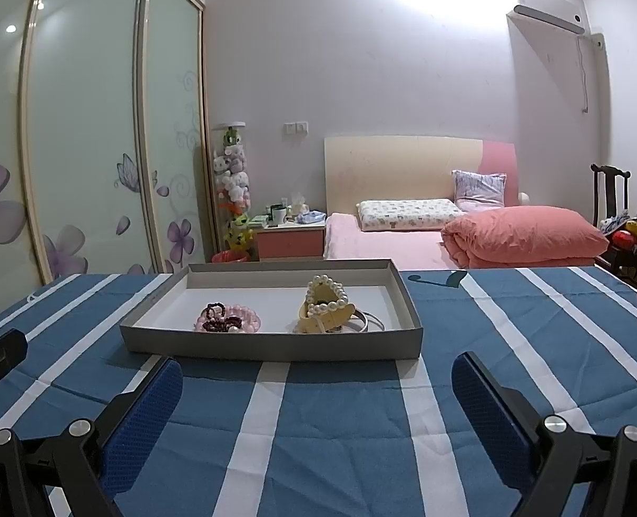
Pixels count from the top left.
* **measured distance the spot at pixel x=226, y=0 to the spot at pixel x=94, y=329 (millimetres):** 2644
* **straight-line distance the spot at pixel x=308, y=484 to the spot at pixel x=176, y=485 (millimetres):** 91
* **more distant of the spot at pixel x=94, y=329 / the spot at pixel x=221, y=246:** spot at pixel x=221, y=246
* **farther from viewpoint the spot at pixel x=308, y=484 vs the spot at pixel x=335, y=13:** spot at pixel x=335, y=13
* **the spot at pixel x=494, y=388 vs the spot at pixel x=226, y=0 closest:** spot at pixel x=494, y=388
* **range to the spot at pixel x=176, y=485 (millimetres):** 166
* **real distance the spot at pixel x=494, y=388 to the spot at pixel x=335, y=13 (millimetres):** 2586
